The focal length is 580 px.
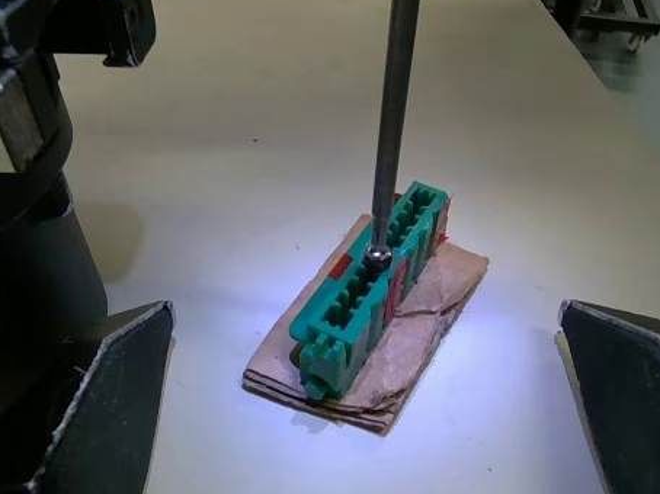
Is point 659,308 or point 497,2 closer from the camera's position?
point 659,308

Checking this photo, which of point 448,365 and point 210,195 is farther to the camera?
point 210,195

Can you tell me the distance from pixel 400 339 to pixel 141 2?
6.7 cm

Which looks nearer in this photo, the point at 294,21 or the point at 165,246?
the point at 165,246

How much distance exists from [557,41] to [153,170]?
15.3 cm

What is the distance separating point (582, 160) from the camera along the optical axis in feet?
0.51

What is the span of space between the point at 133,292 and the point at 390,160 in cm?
6.2

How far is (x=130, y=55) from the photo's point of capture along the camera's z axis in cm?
7.5

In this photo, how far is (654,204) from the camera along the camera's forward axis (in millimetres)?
142

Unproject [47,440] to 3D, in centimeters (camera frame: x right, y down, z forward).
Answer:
(-3.0, 2.1, 5.9)

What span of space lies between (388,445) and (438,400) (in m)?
0.01

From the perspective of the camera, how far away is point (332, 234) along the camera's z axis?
12.9 cm

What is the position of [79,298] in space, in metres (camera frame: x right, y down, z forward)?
(-0.043, 0.009, 0.097)

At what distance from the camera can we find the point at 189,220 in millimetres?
131

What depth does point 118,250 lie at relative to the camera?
12.4 centimetres

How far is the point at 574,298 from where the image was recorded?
0.12 meters

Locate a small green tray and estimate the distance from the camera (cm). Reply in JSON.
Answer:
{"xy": [372, 282], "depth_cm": 9.9}

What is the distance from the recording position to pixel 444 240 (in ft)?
0.41
